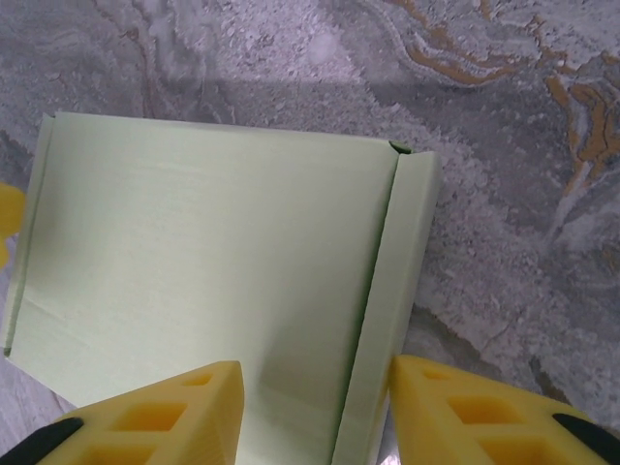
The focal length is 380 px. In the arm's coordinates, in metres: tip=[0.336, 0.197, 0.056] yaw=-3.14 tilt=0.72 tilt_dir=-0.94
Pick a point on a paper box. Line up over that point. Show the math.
Paper box: at (184, 246)
Where the gripper would land: (317, 375)
Offset right in the image ≈ -0.045 m
Offset up in the image ≈ 0.035 m
Image right, in the arm's axes = (cos(yaw), sin(yaw)) = (cos(-3.14), sin(-3.14)) = (-1.000, -0.002)
Image up, in the arm's axes = (-sin(yaw), cos(yaw)) = (0.002, -1.000)
Move = offset right * image right + offset up * image up = -0.045 * (-1.000, -0.002) + 0.035 * (0.002, -1.000) = (0.045, -0.035) m
Target = tip + move = (0.336, 0.197) + (0.045, -0.035) = (0.381, 0.162) m
Distance to move = sqrt(0.045^2 + (-0.035)^2) = 0.057 m
Lined up already (within 0.02 m)? 0.057 >= 0.02, so no
